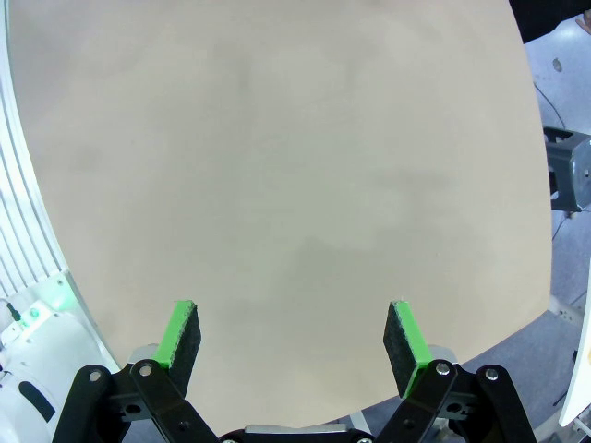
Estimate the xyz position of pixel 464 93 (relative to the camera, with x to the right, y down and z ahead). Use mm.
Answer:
(184, -148, 314)

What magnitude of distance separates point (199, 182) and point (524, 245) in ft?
1.333

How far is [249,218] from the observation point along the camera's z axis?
311mm

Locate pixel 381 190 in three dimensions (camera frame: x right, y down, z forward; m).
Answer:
(0.085, -0.038, 0.324)

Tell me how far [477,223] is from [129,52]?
0.415 m

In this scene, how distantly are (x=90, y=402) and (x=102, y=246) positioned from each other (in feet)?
0.871

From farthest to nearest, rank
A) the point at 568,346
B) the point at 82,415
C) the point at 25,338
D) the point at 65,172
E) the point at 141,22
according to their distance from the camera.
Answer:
the point at 568,346 → the point at 25,338 → the point at 65,172 → the point at 141,22 → the point at 82,415

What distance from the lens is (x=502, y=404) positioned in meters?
0.072

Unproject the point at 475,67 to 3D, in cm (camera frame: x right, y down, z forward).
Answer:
(20.2, -18.2, 30.9)

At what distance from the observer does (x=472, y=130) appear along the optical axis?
325 millimetres

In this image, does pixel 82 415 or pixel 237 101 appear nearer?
pixel 82 415

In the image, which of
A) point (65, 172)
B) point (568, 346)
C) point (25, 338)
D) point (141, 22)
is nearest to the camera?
point (141, 22)

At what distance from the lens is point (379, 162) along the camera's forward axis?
0.318 metres

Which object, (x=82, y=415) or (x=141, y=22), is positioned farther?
(x=141, y=22)

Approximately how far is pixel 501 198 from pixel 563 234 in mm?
1589

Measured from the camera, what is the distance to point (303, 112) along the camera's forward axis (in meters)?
0.296

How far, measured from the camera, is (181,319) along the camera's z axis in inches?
4.56

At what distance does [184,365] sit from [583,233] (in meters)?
2.161

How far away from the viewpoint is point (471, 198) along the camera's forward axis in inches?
13.53

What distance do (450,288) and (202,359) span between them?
29.7 centimetres

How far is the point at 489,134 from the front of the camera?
330 mm

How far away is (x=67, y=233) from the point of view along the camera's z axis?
0.286 meters

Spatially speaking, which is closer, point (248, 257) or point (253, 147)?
point (253, 147)
